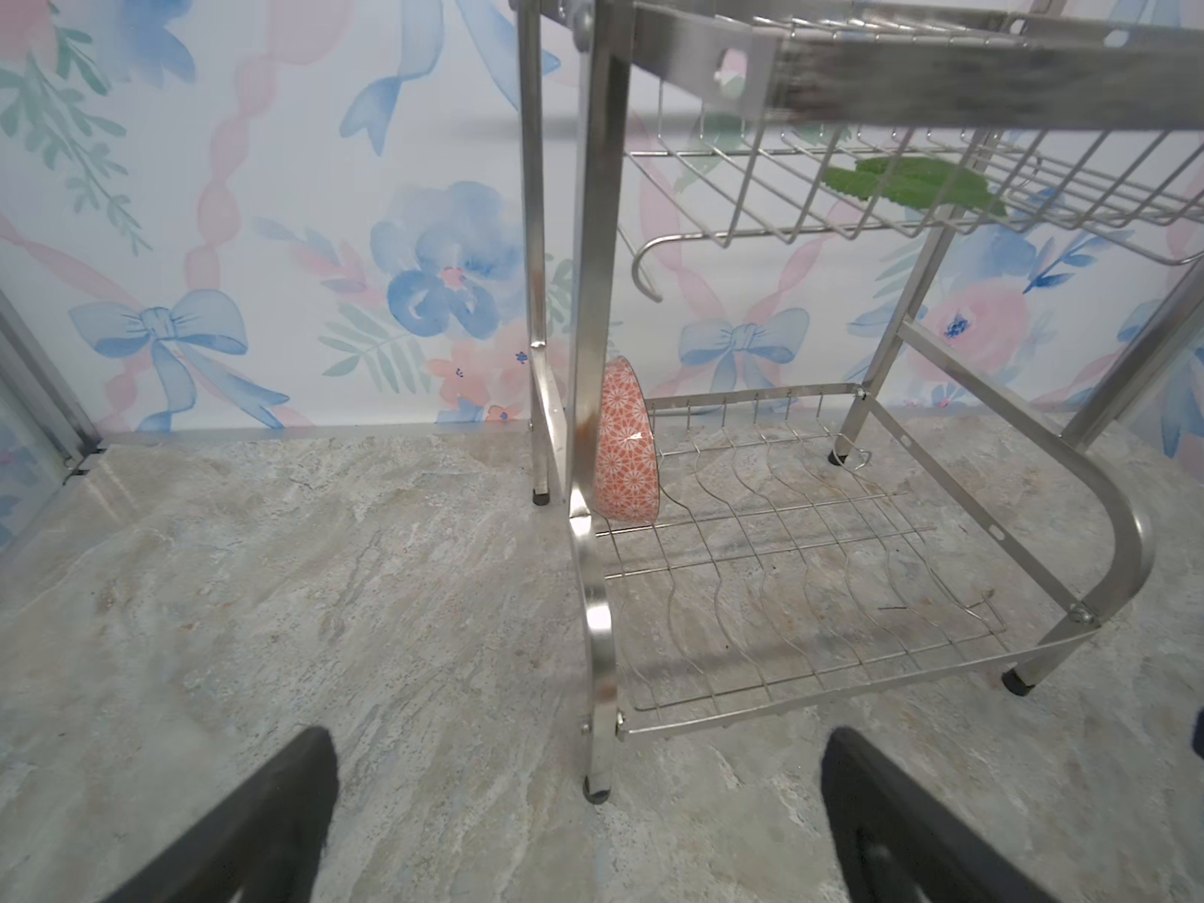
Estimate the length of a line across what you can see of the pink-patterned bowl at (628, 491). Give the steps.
Physical size ~ 9.0 cm
Edge pixels: (624, 520), (636, 377)
Size in pixels = sqrt((636 - 624)**2 + (520 - 377)**2) = 144 px
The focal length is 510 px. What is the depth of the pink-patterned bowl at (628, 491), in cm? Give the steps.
Distance = focal length * physical size / size in pixels = 510 * 9.0 / 144 = 31.9 cm
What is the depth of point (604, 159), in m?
0.153
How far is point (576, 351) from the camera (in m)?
0.196
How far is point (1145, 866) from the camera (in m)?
0.289
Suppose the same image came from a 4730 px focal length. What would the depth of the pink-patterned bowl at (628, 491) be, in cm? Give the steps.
Distance = focal length * physical size / size in pixels = 4730 * 9.0 / 144 = 295.6 cm
